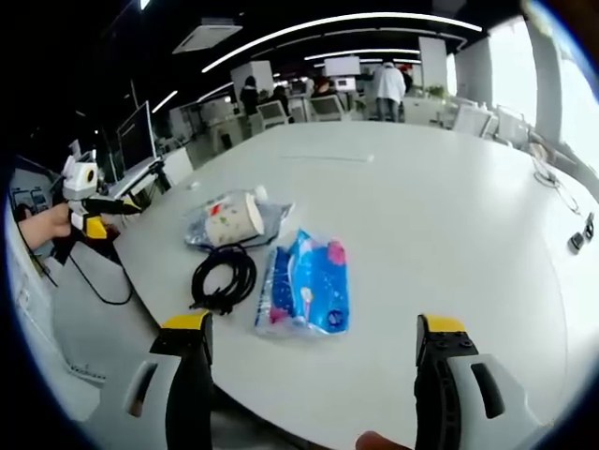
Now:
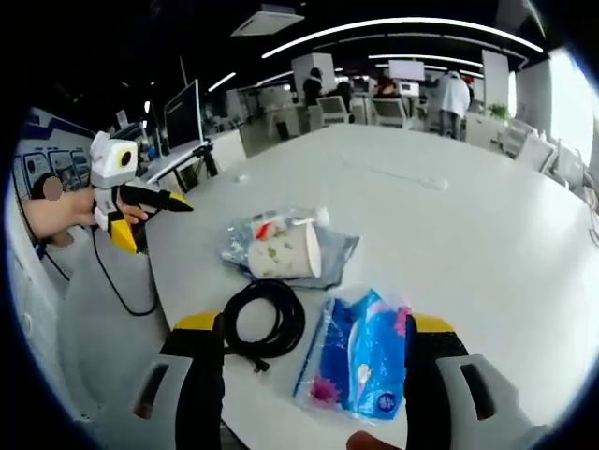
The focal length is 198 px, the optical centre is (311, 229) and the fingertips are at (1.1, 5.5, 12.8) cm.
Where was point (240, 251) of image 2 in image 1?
[199, 233]
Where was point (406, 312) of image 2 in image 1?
[336, 246]
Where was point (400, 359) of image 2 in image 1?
[340, 283]
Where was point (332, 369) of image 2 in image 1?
[282, 300]
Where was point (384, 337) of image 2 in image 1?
[321, 267]
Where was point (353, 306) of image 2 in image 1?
[290, 249]
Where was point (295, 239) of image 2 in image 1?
[239, 206]
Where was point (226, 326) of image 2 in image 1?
[195, 289]
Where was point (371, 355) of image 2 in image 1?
[311, 281]
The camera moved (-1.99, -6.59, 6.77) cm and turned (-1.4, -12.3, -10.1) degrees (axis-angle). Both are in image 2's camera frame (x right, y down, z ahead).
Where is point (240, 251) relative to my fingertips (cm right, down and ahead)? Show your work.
Same point in image 1: (199, 233)
Lens distortion: too large to triangulate
Estimated depth ~ 29.6 cm
Right of the camera ~ -11.1 cm
Down from the camera ~ 3.6 cm
From the fingertips = (right, down, depth) - fingertips = (-11.1, 3.6, 29.6) - (1.1, 5.5, 12.8) = (-12.2, -1.9, 16.8) cm
Between the fingers? no
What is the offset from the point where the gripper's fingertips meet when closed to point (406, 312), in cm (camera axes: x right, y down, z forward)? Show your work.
Same point in image 1: (336, 246)
Lens distortion: too large to triangulate
Estimated depth ~ 18.7 cm
Right of the camera ~ 10.6 cm
Down from the camera ~ 9.2 cm
From the fingertips = (right, down, depth) - fingertips = (10.6, 9.2, 18.7) - (1.1, 5.5, 12.8) = (9.5, 3.7, 5.9) cm
Between the fingers? no
